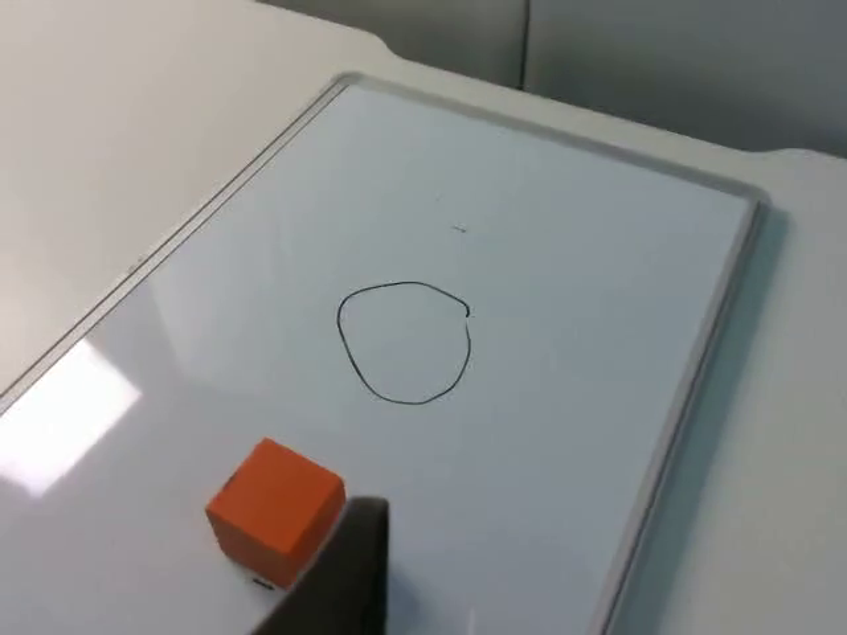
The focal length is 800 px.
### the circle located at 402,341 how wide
Just about 8.4 centimeters.

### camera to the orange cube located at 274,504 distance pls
It's 39.3 centimeters away.

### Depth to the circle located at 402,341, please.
52.9 centimeters.

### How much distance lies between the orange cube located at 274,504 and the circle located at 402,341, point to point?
Approximately 16.8 centimeters.

